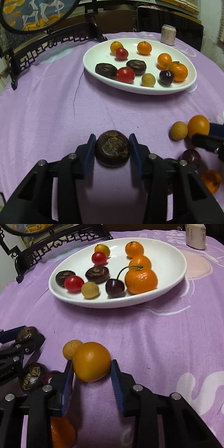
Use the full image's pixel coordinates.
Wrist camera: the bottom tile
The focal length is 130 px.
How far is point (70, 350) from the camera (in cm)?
13.5
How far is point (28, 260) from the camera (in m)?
0.433
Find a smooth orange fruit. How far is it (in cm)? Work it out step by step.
Pixel: (91, 360)
Edges: (92, 341), (92, 382)
Span in the image = 382 − 341 = 41 px
True span ≈ 3.7 cm
Depth = focal length × true span ÷ span in the image = 130 × 3.7 ÷ 41 = 11.7 cm
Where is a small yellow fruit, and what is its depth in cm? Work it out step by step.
Pixel: (70, 349)
Edges: (64, 357), (76, 339)
Span in the image = √((76 − 64)² + (357 − 339)²) = 22 px
True span ≈ 2.4 cm
Depth = focal length × true span ÷ span in the image = 130 × 2.4 ÷ 22 = 14.2 cm
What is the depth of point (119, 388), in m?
0.082
